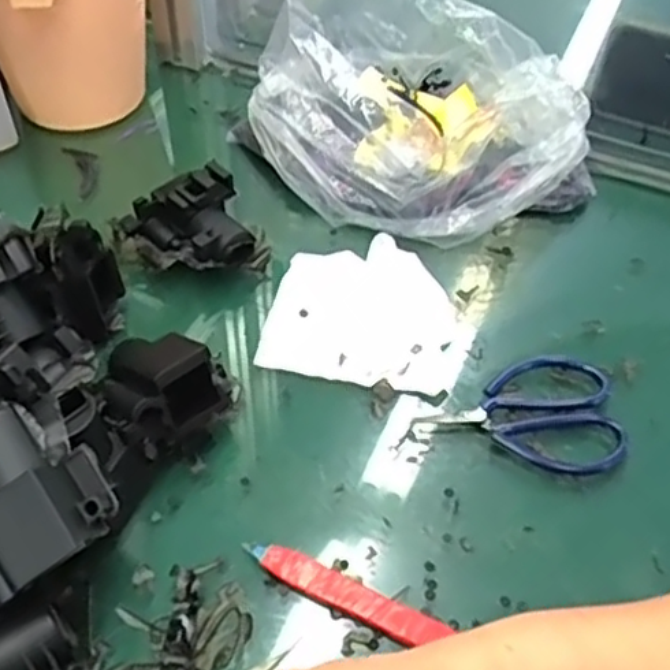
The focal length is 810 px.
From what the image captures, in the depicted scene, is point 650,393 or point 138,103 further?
point 138,103

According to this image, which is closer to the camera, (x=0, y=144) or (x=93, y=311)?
(x=93, y=311)

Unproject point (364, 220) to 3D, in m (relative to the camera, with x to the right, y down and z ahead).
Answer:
(0.020, -0.078, 0.552)

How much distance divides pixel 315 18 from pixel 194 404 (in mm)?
304

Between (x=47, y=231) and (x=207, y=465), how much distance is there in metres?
0.159

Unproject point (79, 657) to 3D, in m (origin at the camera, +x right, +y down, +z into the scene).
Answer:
(-0.113, 0.142, 0.362)

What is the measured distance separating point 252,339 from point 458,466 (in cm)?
14.9

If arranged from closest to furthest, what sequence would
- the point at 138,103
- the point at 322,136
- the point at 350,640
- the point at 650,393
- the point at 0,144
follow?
1. the point at 350,640
2. the point at 650,393
3. the point at 322,136
4. the point at 0,144
5. the point at 138,103

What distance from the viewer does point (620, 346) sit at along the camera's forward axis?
0.508 m

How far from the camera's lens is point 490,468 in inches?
17.48

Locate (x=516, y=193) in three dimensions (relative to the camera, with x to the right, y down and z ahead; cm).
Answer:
(12.4, -9.7, 55.8)

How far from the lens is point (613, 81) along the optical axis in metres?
0.634

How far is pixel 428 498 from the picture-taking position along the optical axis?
430 mm

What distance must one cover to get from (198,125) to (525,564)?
0.497 metres

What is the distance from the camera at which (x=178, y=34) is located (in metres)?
0.680

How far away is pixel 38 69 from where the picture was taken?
586 millimetres

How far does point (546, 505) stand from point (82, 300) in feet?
0.925

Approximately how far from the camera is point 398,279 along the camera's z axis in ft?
1.706

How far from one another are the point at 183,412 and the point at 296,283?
138mm

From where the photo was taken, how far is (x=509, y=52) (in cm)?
57.4

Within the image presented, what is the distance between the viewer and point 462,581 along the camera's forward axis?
40.3cm

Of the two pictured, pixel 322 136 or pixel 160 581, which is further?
pixel 322 136

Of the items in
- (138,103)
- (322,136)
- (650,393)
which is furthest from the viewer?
(138,103)
